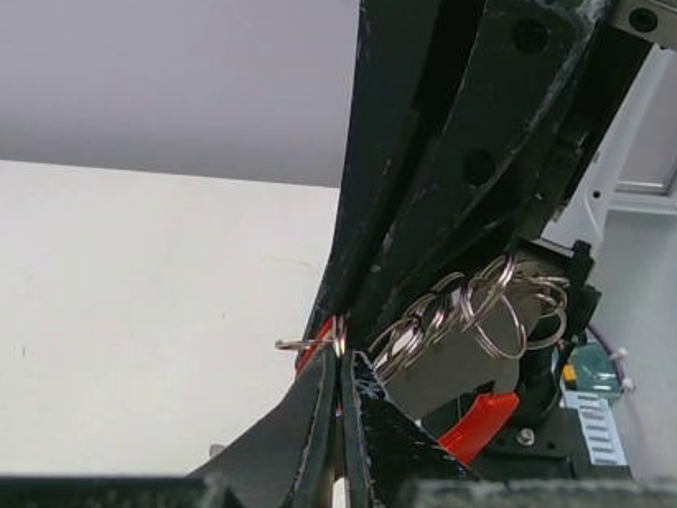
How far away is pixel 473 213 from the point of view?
0.551ft

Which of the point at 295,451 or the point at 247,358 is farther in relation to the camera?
the point at 247,358

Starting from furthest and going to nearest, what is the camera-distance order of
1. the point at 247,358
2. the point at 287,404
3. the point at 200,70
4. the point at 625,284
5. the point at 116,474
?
1. the point at 200,70
2. the point at 625,284
3. the point at 247,358
4. the point at 116,474
5. the point at 287,404

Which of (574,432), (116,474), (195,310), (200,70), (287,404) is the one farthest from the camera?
(200,70)

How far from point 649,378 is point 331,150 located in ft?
1.46

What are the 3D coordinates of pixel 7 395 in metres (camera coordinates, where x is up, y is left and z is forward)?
(-0.115, 0.270, 0.520)

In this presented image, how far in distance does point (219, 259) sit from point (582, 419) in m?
0.38

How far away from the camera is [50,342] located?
22.31 inches

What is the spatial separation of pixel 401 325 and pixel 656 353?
0.50 metres

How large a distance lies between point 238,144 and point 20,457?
456mm

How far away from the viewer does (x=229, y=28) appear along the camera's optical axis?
2.367 feet

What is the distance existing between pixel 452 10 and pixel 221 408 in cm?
43.3

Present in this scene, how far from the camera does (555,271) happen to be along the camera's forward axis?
0.46 metres

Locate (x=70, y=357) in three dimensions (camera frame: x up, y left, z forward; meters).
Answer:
(-0.089, 0.232, 0.554)

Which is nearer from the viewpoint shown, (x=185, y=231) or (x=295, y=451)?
(x=295, y=451)

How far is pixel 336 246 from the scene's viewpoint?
0.18 metres

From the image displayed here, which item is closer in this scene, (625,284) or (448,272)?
(448,272)

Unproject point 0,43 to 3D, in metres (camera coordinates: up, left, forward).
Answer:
(0.239, 0.385, 0.749)

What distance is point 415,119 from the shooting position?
0.16 metres

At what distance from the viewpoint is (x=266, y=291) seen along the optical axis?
2.061ft

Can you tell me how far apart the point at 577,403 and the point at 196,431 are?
1.049 ft

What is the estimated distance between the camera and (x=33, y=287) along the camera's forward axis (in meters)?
0.62

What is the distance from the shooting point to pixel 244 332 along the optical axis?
0.59 metres
